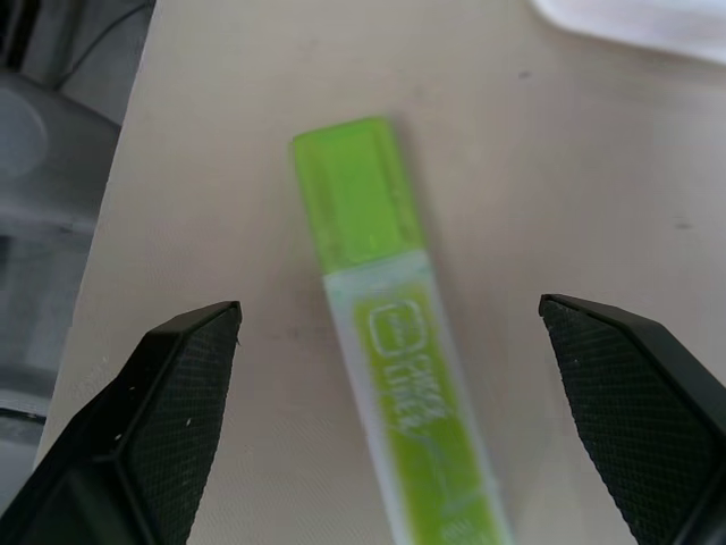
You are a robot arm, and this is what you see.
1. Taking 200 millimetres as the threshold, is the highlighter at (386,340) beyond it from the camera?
no
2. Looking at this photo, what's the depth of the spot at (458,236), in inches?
roughly 4.5 inches
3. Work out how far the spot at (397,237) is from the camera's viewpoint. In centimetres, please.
roughly 10.9 centimetres
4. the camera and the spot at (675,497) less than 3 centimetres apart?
no
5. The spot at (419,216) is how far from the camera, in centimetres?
roughly 11.5 centimetres
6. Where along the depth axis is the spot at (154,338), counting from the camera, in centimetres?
roughly 7.4 centimetres
